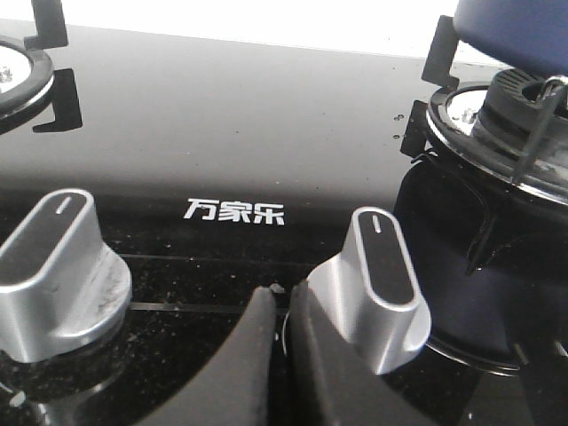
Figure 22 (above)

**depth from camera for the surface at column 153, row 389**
0.131 m.

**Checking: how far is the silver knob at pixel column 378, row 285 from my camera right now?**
0.126 m.

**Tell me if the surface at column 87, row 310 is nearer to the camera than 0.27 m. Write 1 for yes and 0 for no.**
1

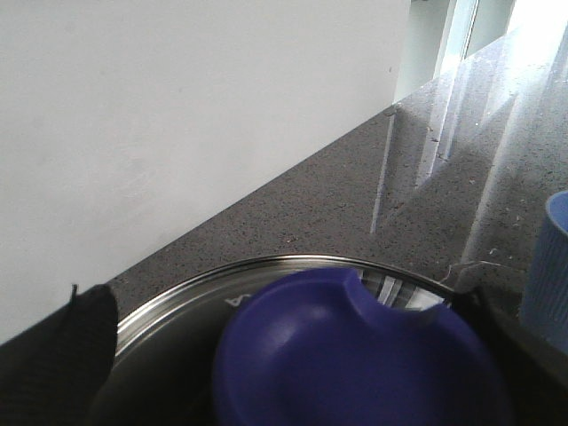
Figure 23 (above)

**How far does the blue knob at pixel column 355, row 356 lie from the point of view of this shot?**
0.102 m.

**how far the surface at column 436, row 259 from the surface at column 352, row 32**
0.289 m.

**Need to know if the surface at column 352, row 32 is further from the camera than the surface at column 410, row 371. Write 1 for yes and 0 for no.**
1

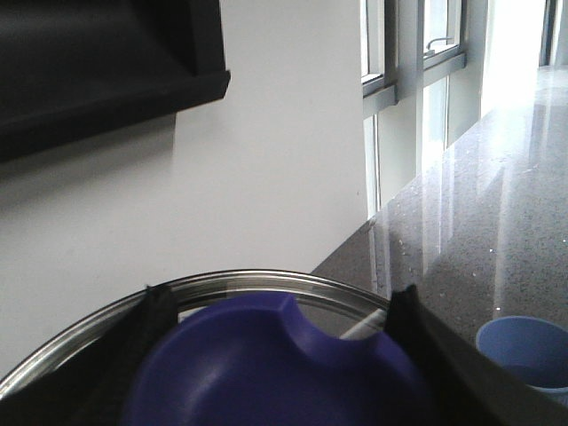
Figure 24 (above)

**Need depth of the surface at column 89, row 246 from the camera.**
0.357 m.

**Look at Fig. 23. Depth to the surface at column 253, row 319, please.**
0.104 m.

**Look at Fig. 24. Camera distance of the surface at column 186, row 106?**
0.344 m.

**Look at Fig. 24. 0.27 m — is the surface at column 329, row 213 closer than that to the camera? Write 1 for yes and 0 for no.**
0

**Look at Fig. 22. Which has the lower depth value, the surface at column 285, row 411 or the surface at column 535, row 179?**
The surface at column 285, row 411.

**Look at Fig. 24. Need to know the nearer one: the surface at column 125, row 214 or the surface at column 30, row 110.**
The surface at column 30, row 110.

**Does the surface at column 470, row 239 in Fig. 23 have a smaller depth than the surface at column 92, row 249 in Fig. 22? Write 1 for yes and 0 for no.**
0

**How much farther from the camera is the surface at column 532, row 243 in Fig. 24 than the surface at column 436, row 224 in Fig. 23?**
0.206 m.

